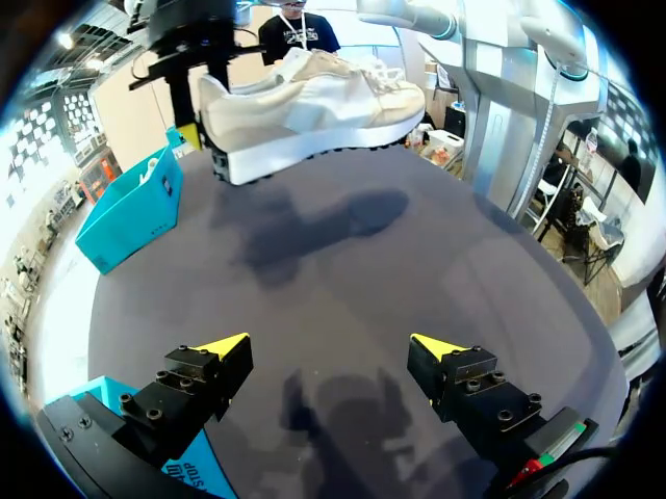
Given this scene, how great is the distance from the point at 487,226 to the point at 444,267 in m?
0.16

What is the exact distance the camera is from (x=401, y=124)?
0.690 ft

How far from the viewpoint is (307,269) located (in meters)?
0.32

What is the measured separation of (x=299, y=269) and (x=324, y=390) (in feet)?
0.57

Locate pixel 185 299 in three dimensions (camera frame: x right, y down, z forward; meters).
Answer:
(-0.238, 0.074, 0.298)

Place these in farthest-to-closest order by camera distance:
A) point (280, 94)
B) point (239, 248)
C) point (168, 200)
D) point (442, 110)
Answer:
point (442, 110)
point (168, 200)
point (239, 248)
point (280, 94)

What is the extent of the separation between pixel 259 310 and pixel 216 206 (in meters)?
0.31

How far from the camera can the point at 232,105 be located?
0.14 metres

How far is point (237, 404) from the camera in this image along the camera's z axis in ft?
0.65

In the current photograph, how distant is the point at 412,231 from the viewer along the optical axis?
348 millimetres

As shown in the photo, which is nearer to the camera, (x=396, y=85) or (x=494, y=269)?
(x=396, y=85)

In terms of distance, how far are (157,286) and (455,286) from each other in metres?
0.51

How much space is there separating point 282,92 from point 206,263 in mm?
308

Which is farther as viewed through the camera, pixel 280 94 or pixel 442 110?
pixel 442 110

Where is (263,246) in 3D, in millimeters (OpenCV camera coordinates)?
(-113, -13, 357)

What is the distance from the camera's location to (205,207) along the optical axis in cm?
46.3

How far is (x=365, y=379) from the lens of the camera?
0.696 feet

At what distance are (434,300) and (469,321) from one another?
0.192 ft

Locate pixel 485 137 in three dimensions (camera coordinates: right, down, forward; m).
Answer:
(0.504, -0.382, 0.512)

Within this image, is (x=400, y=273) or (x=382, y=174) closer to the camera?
(x=400, y=273)

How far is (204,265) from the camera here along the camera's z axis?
34.2 centimetres

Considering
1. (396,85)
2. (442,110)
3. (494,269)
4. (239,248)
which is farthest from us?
(442,110)

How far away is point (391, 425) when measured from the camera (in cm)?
17.3
